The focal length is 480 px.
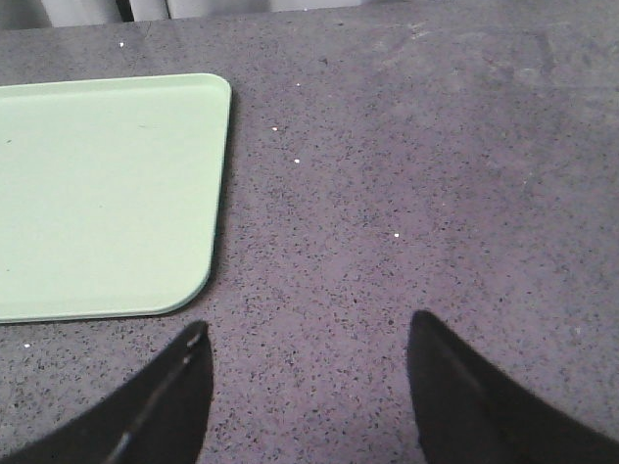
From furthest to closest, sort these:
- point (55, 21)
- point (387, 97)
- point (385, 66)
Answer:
point (55, 21) > point (385, 66) > point (387, 97)

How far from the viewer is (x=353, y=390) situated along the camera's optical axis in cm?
28.7

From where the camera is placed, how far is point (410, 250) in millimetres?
346

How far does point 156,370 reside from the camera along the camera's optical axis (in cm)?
8.8

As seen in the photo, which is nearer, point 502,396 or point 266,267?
point 502,396

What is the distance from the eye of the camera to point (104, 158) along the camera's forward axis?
1.384ft

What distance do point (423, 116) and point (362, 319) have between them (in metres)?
0.215

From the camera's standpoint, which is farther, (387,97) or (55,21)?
(55,21)

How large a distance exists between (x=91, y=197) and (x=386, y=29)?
0.355 metres

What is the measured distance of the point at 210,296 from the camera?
0.332m

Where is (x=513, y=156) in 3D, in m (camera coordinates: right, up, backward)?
(0.168, 0.063, -0.399)

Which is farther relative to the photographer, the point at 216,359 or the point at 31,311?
the point at 31,311

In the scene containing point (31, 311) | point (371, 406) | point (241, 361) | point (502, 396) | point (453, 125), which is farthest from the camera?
point (453, 125)

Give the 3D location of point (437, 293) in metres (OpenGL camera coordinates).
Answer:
(0.085, -0.041, -0.324)

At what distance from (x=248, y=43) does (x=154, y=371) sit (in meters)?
0.502

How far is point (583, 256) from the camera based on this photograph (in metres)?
0.335

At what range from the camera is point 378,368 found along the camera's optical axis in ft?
0.965

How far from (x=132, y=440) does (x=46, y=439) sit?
13 mm

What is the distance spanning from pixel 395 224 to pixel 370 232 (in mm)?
20

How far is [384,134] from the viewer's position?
1.393 ft

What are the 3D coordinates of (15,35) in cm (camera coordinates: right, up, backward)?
(-35.0, 23.3, -57.0)

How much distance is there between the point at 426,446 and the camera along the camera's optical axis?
0.338ft
